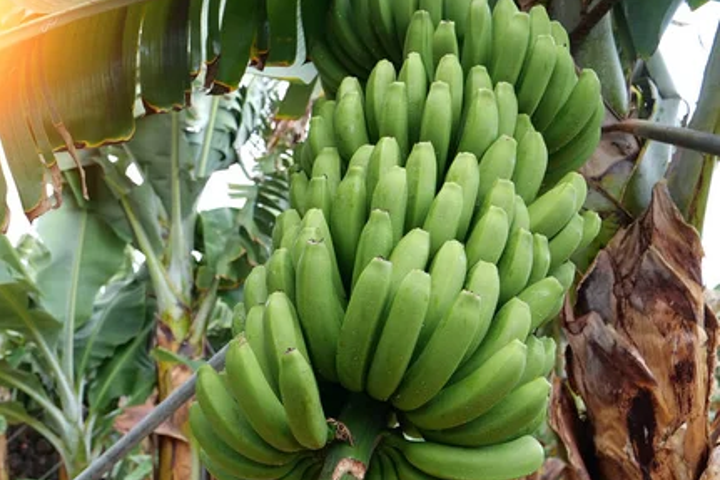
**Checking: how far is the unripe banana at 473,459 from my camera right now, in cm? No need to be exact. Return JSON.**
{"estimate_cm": 133}

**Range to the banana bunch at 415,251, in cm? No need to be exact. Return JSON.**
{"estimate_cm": 134}

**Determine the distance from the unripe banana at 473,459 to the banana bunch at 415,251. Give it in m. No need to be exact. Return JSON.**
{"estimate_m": 0.24}

